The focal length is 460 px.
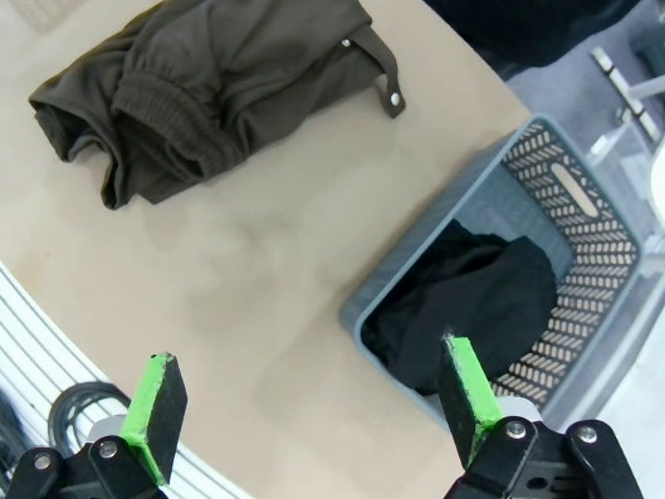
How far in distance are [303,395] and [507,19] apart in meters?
0.580

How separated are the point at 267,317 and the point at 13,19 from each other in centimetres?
50.2

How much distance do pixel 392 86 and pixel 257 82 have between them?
0.156 meters

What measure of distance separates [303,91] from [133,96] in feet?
0.549

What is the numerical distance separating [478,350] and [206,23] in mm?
410

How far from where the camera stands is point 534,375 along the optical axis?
46.6cm

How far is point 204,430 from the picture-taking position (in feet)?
1.548

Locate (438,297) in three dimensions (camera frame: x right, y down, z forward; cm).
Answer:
(8.7, 3.9, 36.8)

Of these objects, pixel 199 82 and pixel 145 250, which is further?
pixel 145 250

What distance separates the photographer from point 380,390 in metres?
0.510

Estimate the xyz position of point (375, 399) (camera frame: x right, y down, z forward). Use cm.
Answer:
(4.9, 17.3, 50.9)

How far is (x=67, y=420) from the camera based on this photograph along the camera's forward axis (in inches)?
22.06

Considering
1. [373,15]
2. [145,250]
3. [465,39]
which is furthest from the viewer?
[465,39]

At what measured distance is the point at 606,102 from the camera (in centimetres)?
164.3

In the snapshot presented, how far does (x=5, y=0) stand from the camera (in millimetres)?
425

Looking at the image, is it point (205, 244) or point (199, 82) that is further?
point (205, 244)

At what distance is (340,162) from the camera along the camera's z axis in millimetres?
505

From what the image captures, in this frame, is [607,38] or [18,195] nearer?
[18,195]

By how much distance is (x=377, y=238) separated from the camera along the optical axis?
511 mm

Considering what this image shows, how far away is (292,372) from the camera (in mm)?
491

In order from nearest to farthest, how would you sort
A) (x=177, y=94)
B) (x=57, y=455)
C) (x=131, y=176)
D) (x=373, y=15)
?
1. (x=57, y=455)
2. (x=177, y=94)
3. (x=131, y=176)
4. (x=373, y=15)

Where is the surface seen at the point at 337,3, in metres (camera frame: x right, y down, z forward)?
(0.005, -0.256, 0.428)
